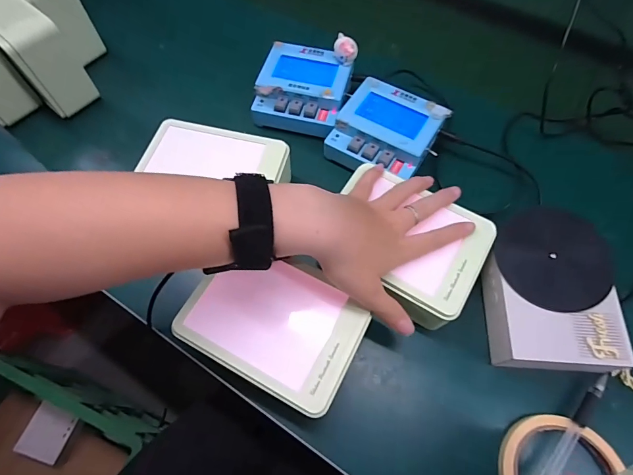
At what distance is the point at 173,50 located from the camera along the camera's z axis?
0.545m

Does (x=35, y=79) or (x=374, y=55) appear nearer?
(x=35, y=79)

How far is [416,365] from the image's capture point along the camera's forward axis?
12.99 inches

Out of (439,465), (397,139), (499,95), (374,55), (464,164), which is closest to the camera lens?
(439,465)

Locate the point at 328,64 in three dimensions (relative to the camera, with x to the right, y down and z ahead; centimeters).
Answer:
(1.5, -21.1, 44.6)

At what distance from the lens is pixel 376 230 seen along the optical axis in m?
0.281

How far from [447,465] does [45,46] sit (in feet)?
1.864

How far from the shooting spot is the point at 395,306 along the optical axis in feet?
0.949

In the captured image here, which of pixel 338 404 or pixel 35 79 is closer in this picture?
pixel 338 404

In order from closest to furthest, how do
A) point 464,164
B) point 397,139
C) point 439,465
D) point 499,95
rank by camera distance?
point 439,465, point 397,139, point 464,164, point 499,95

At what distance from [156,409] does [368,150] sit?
1.013m

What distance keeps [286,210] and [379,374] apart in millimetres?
182

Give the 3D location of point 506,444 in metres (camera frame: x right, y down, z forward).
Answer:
(0.153, 0.166, 0.295)

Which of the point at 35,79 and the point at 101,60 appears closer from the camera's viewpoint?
the point at 35,79

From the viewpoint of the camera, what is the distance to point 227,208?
22.4 cm

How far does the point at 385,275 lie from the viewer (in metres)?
0.293

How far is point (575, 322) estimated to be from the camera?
299mm

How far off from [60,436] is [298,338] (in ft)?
2.503

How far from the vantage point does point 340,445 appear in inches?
11.73

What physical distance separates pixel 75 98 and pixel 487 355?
1.779ft

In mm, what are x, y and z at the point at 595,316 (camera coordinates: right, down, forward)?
(227, 64, 298)

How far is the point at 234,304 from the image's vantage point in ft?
1.023

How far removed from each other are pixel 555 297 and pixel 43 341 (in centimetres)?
114.0
